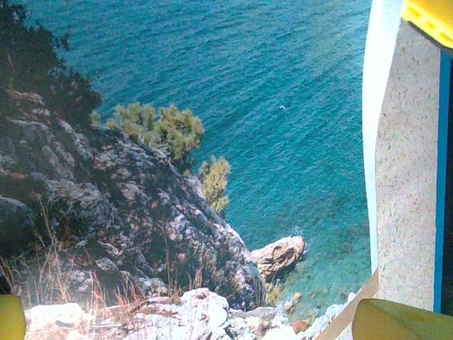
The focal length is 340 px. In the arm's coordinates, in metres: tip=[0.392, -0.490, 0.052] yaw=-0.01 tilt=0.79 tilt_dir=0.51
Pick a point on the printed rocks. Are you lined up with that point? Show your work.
Printed rocks: at (122, 210)
Spot straight below the gripper: (127, 282)
Offset right in the image ≈ -0.002 m
Offset up in the image ≈ 0.026 m
Image right, in the arm's axes = (cos(yaw), sin(yaw)) = (cos(-0.01), sin(-0.01)) = (1.000, -0.010)
Image up, in the arm's axes = (-sin(yaw), cos(yaw)) = (0.010, 1.000)
Move = offset right × image right + offset up × image up = -0.002 × (1.000, -0.010) + 0.026 × (0.010, 1.000) = (-0.002, 0.026) m
New position = tip + move = (0.392, -0.490) + (-0.002, 0.026) = (0.390, -0.464) m
Distance to move = √((-0.002)² + 0.026²) = 0.026 m
Lined up (within 0.02 m)? 0.026 ≥ 0.02, so no
